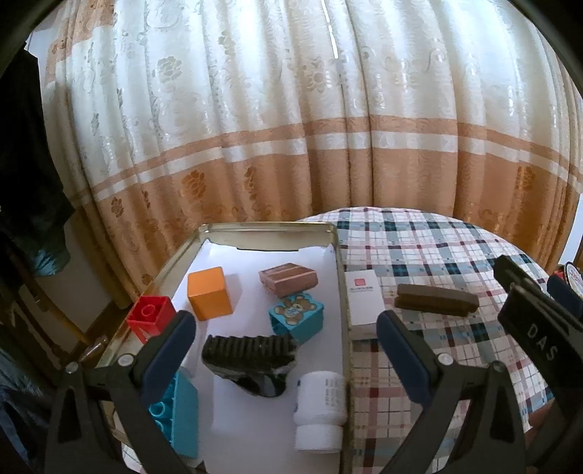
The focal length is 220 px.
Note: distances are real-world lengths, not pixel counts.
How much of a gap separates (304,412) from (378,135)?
0.43m

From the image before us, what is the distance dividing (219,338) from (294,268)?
11.1 cm

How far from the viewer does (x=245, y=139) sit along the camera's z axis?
1.454 ft

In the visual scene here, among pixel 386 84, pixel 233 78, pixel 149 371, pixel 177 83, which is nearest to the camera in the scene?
pixel 149 371

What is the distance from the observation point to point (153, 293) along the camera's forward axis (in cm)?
21.0

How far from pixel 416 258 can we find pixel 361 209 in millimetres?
158

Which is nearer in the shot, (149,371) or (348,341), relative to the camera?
(149,371)

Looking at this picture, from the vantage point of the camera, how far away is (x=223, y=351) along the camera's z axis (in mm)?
146

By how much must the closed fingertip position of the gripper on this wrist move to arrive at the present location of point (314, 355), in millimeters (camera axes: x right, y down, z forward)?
(26, 59, 51)

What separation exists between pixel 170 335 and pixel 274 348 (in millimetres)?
84

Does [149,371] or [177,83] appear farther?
[177,83]

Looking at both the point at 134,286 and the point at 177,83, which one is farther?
the point at 134,286

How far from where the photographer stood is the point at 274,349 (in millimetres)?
145

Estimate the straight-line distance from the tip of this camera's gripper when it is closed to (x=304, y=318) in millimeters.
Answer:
56

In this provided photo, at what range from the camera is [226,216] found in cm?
63.9

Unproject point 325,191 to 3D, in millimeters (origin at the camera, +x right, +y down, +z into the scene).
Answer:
(88, -126, 472)

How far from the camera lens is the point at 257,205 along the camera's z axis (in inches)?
20.38

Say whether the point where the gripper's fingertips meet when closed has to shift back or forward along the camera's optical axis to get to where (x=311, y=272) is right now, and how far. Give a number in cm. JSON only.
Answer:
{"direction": "forward", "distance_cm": 7.4}

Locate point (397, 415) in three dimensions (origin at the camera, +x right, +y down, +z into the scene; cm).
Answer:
(8.9, 13.1, 12.3)

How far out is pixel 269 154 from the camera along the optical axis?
49.9 cm

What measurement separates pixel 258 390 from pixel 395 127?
455 millimetres

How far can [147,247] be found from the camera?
753mm

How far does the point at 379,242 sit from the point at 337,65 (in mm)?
344

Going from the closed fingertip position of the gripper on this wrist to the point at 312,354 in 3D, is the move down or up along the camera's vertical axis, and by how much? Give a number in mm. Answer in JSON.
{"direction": "down", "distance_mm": 59}

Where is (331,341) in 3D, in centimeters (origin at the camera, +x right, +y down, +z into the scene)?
(4.3, 8.5, 19.1)

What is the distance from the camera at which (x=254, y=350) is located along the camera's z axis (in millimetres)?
146

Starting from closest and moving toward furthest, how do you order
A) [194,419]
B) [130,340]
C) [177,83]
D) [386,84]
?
[194,419]
[130,340]
[386,84]
[177,83]
